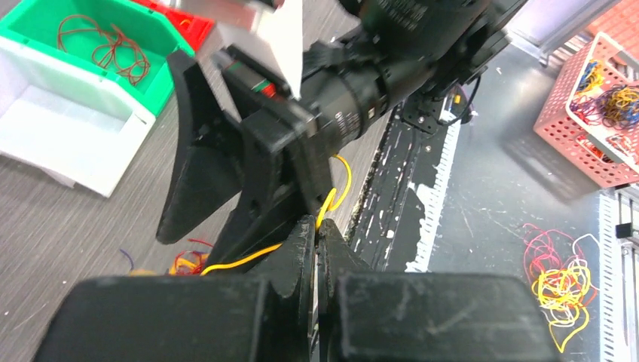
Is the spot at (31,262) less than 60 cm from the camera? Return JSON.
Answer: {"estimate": true}
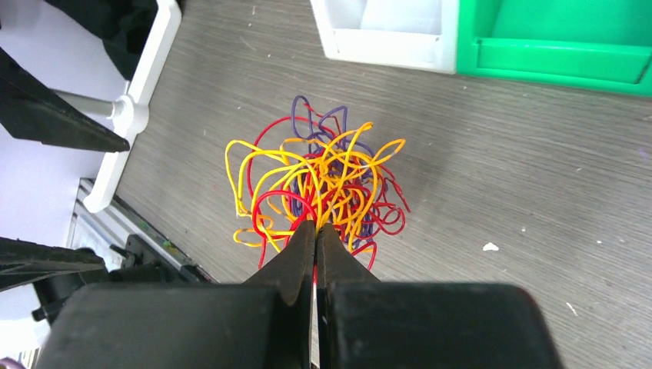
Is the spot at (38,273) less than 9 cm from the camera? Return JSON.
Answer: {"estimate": false}
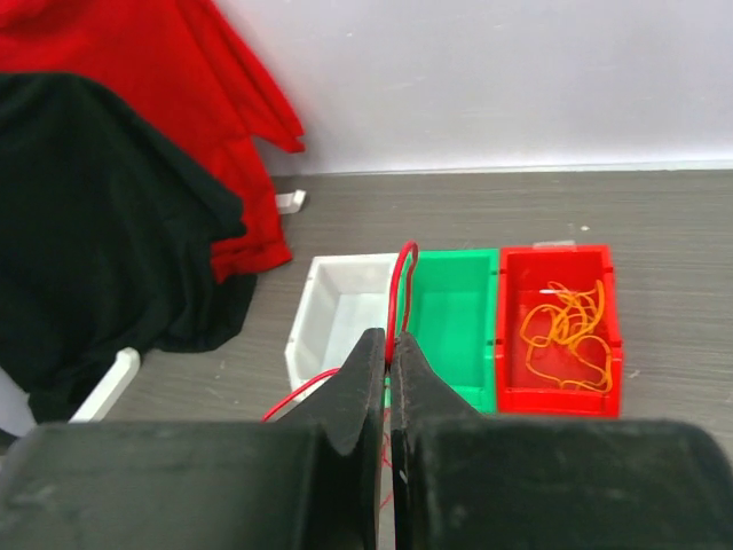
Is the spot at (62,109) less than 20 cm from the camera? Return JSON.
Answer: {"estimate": false}
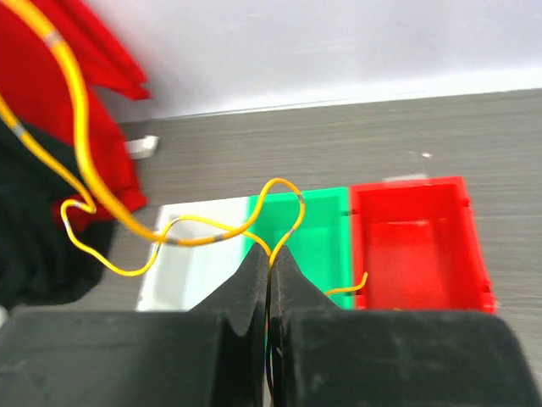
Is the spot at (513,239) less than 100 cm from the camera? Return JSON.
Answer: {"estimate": true}
